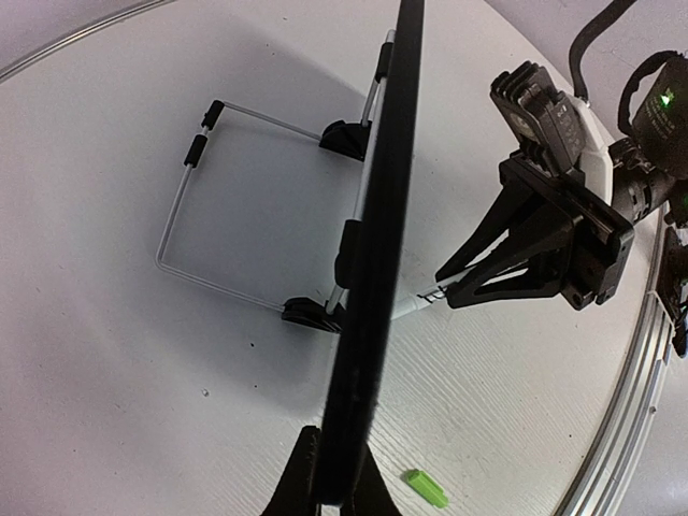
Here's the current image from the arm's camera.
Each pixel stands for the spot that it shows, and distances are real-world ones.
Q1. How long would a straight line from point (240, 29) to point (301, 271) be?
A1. 28.2 cm

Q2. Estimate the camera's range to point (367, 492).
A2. 6.1 cm

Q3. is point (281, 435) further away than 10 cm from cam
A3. Yes

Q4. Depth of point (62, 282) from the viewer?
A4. 21.4 cm

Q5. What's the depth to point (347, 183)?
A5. 31.3 cm

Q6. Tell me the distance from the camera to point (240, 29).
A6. 34.6 cm

